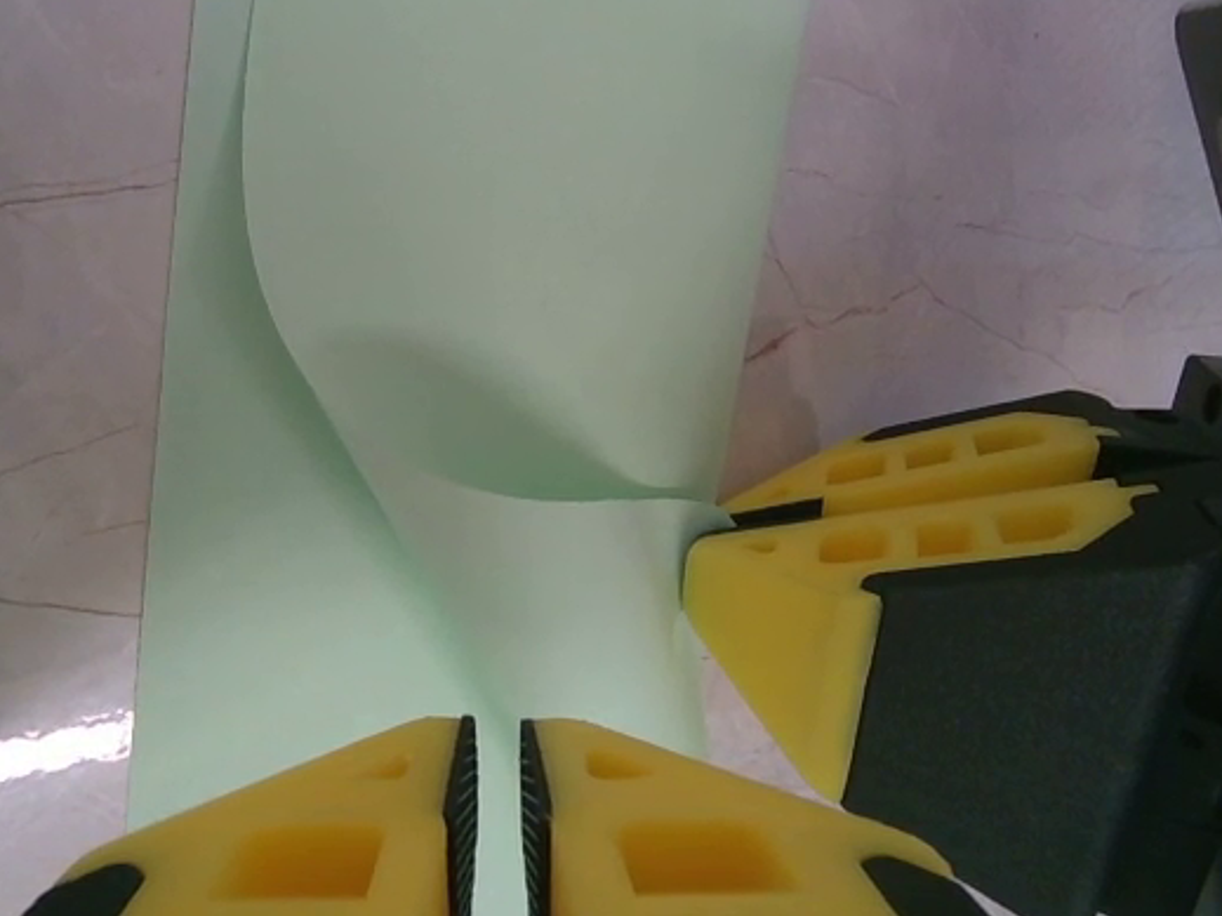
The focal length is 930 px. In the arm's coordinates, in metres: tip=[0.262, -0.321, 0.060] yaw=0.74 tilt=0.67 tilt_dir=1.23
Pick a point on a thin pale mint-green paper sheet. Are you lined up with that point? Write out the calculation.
Thin pale mint-green paper sheet: pixel (469, 229)
Going straight down, the gripper lands at: (322, 635)
Gap right in the picture ≈ 0.023 m
Gap up in the picture ≈ 0.053 m
Picture right, in the arm's axes = (cos(yaw), sin(yaw)) = (cos(0.74), sin(0.74)) = (0.738, 0.674)
Picture up, in the arm's axes = (-sin(yaw), cos(yaw)) = (-0.674, 0.738)
Move = gap right × picture right + gap up × picture up = 0.023 × (0.738, 0.674) + 0.053 × (-0.674, 0.738) = (-0.019, 0.055) m
Goal = tip + move = (0.262, -0.321) + (-0.019, 0.055) = (0.243, -0.266) m
Distance to move = √((-0.019)² + 0.055²) = 0.058 m
Lined up (within 0.02 m)? 0.058 ≥ 0.02, so no
